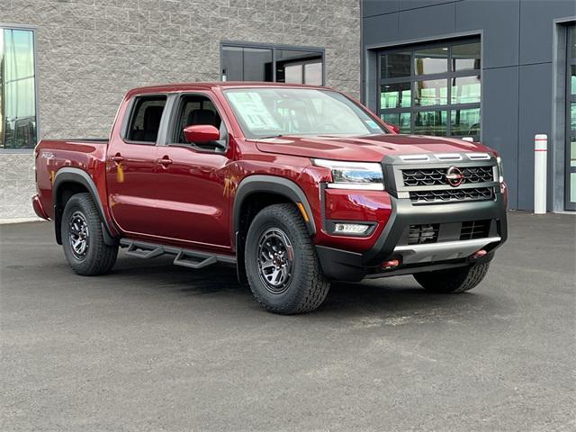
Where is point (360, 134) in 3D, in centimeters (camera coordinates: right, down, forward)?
(62, -70, 772)

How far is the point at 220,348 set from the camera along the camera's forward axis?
19.0 ft

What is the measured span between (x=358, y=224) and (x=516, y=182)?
11.1 metres

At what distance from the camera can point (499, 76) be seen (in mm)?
17016

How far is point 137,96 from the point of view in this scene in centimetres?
876

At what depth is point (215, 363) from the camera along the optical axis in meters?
5.39

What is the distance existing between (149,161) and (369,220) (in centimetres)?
262

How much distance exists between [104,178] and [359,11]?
42.0 feet

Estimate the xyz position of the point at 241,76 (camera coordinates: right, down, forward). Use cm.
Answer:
(-97, -293, 1878)

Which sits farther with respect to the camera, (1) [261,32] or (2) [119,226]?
(1) [261,32]

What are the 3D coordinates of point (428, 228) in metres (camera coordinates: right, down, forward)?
(1.03, 0.09, 6.54)

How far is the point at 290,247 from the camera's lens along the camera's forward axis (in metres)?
6.69

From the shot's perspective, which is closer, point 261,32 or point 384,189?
point 384,189

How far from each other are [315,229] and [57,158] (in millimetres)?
3953

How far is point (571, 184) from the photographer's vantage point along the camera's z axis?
52.7 ft

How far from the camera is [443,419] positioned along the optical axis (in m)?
4.25

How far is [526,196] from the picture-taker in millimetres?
16562

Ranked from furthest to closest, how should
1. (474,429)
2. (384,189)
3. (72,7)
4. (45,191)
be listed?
(72,7), (45,191), (384,189), (474,429)

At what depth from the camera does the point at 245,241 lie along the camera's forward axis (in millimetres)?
7230

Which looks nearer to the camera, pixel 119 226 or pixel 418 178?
pixel 418 178

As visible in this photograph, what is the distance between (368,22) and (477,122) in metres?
3.96

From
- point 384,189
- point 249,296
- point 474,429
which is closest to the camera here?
point 474,429

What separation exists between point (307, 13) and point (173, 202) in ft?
41.3
